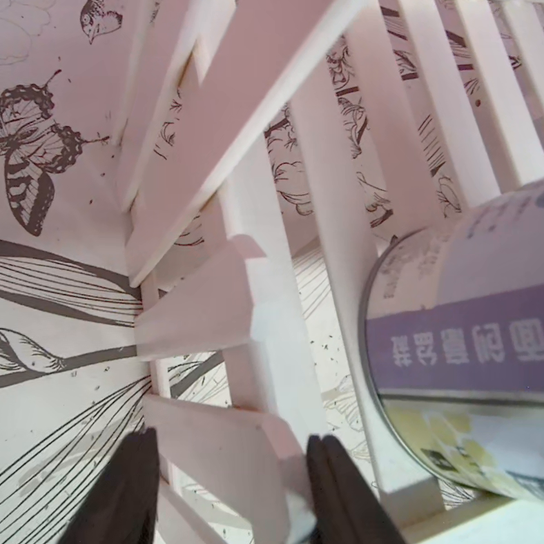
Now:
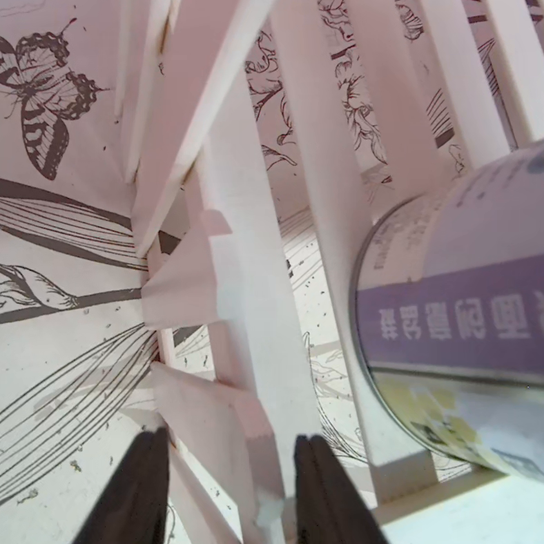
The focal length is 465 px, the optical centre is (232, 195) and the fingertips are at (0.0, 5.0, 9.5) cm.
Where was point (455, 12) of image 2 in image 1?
[447, 60]
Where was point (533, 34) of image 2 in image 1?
[516, 84]
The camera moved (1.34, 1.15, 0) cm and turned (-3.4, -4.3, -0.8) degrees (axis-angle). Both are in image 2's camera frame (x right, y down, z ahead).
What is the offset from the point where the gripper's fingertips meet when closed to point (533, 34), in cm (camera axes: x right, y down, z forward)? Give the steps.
In image 1: (516, 84)
Lens distortion: small
Without the rotation = (516, 84) rotated by (3.4, 4.3, 0.8) degrees = (573, 52)
Parallax in x = 573 - 533 = 40 px
Pixels from centre = 573 - 232 = 341 px
Depth = (focal length * move right - pixels from centre * move ahead) / parallax = (465 * 1.34 - 341 * 0) / 40 = (623.1 - 0) / 40 = 623.1 / 40 = 15.6 cm
Right of the camera ≈ 10.2 cm
Down from the camera ≈ -5.1 cm
From the fingertips = (right, down, depth) - fingertips = (10.2, -5.1, 15.6) - (0.0, 5.0, 9.5) = (10.2, -10.1, 6.1) cm
Between the fingers? no
